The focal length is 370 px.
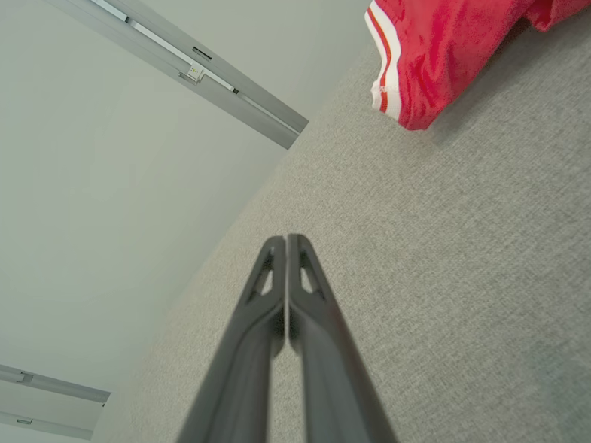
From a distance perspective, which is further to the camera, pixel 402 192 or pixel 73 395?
pixel 73 395

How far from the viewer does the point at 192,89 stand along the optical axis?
0.669 m

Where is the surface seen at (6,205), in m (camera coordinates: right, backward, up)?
(-0.594, -0.721, 0.032)

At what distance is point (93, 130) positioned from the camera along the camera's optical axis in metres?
0.675

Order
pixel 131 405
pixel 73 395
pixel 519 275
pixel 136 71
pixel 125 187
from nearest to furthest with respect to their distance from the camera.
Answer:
pixel 519 275, pixel 131 405, pixel 136 71, pixel 125 187, pixel 73 395

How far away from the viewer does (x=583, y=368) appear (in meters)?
0.133

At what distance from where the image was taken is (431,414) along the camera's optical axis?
16.6 centimetres

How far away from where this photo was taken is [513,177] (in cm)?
18.1

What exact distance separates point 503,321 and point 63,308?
3.311ft

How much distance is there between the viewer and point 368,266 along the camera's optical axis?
23.1 centimetres

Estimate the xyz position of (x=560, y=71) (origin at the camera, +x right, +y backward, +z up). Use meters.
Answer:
(0.130, -0.186, 0.074)

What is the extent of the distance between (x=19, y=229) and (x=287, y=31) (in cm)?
68.5

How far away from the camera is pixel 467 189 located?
0.198 metres

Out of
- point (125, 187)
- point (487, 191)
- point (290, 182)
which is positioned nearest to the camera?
point (487, 191)

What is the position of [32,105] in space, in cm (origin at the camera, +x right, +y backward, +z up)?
(-47.1, -63.0, 20.8)

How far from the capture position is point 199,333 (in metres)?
0.391

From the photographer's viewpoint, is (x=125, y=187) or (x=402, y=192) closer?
(x=402, y=192)

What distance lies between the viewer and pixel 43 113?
2.100 feet

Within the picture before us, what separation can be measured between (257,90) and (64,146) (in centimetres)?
38.3

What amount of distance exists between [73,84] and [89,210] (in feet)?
0.855

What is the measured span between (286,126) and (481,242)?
606 mm

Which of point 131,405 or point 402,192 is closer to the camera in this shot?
point 402,192

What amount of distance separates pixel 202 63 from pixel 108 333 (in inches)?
29.45
